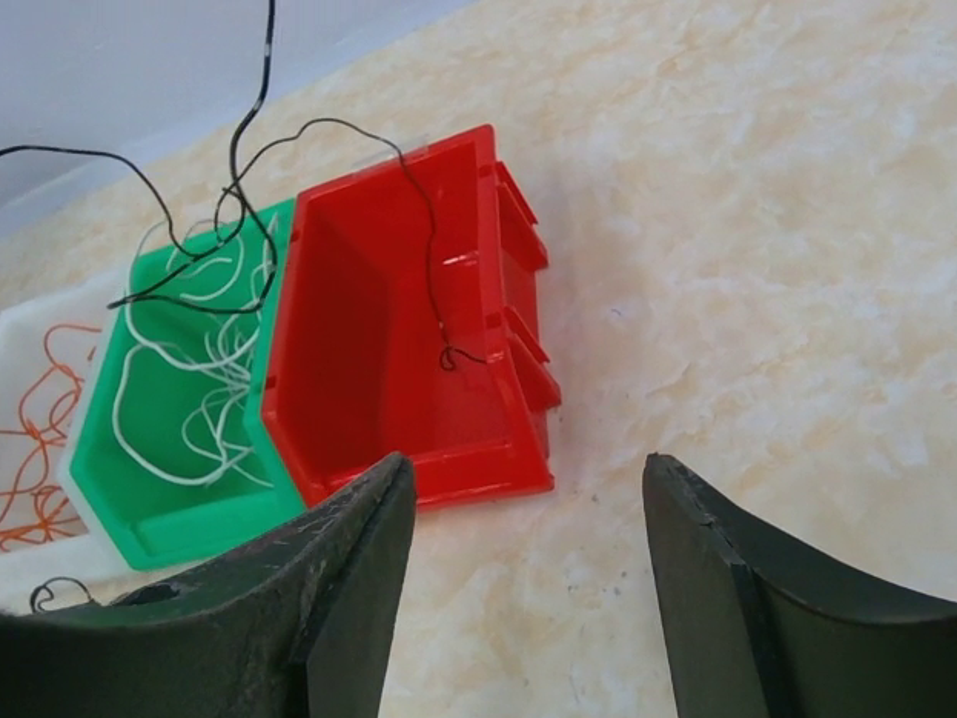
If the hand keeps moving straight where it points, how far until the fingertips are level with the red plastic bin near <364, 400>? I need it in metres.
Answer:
0.143 m
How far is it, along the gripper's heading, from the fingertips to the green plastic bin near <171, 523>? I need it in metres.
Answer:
0.080 m
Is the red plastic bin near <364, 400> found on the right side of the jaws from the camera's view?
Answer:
no
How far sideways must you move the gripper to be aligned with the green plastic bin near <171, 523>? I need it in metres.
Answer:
left 0.190 m
